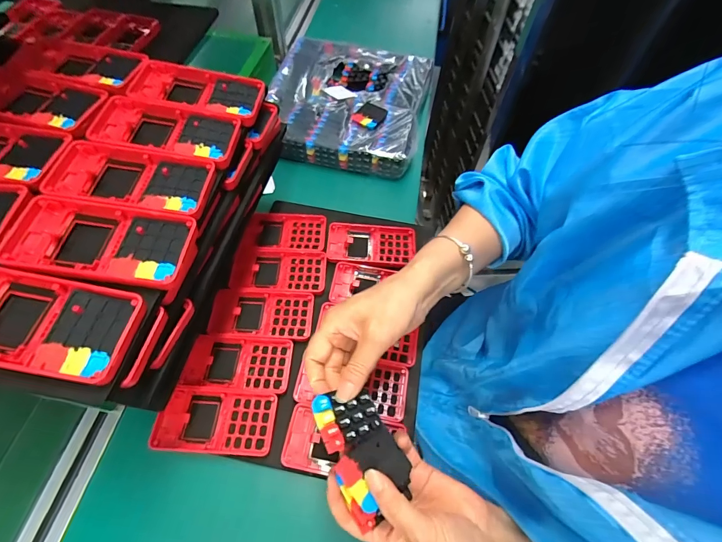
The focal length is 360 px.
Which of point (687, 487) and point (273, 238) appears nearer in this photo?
point (687, 487)

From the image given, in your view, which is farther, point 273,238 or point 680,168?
point 273,238

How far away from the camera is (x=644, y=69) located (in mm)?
697

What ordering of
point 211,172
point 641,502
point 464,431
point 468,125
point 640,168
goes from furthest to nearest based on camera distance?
point 468,125, point 464,431, point 211,172, point 640,168, point 641,502

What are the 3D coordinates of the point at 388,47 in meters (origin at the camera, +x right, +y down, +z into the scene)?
(0.111, -0.913, 1.464)

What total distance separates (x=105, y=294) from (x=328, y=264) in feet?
0.915

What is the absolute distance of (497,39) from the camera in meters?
0.785

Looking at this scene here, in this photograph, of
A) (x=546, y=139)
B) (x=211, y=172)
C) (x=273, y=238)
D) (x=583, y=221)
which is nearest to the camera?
(x=583, y=221)

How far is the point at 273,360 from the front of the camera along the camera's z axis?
0.421 meters

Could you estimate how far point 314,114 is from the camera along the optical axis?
61.1cm

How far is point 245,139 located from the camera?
14.45 inches

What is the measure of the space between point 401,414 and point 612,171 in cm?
29.8

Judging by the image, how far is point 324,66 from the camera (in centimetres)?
67.9

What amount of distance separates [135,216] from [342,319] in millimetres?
189

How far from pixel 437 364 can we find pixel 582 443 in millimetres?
268

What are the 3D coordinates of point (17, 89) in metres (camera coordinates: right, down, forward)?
(-0.356, -0.188, 0.366)

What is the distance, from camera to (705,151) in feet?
0.711

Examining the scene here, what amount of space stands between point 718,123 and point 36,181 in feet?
1.611

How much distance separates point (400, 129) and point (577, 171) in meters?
0.341

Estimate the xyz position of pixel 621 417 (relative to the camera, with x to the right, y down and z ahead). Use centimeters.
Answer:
(17.7, 10.0, 24.5)

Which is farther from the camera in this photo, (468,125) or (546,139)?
(468,125)

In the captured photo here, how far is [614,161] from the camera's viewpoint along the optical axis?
26.9cm

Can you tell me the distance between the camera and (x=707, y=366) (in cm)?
20.5
